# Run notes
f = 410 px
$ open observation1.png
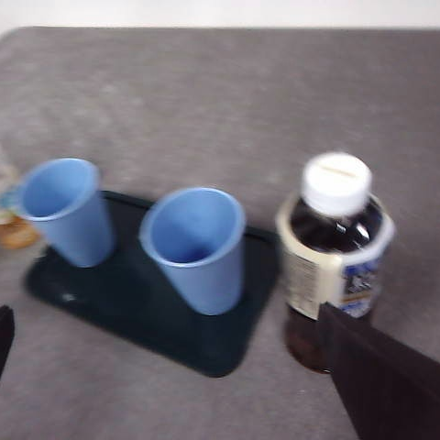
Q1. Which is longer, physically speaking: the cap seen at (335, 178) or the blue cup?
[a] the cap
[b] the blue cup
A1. b

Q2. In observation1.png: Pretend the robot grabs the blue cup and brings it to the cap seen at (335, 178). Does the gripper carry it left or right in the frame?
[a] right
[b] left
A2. a

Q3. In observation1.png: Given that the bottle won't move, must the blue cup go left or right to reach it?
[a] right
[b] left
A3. a

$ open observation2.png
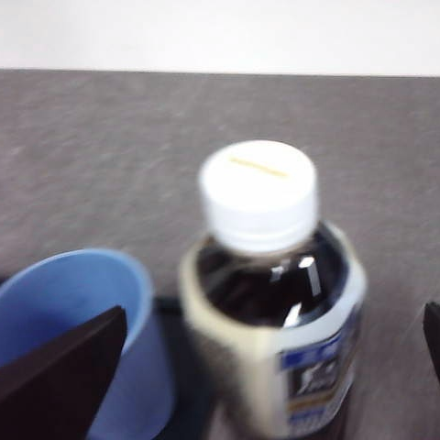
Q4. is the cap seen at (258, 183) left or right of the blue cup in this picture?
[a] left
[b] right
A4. b

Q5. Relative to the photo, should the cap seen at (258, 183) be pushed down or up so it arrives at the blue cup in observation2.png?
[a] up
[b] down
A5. b

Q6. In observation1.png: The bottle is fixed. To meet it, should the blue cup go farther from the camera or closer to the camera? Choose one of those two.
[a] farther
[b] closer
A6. b

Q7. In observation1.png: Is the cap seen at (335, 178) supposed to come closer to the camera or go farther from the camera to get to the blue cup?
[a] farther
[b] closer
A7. a

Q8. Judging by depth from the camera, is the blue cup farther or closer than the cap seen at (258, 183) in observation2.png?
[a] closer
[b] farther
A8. b

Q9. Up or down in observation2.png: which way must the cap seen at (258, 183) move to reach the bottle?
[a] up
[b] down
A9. b

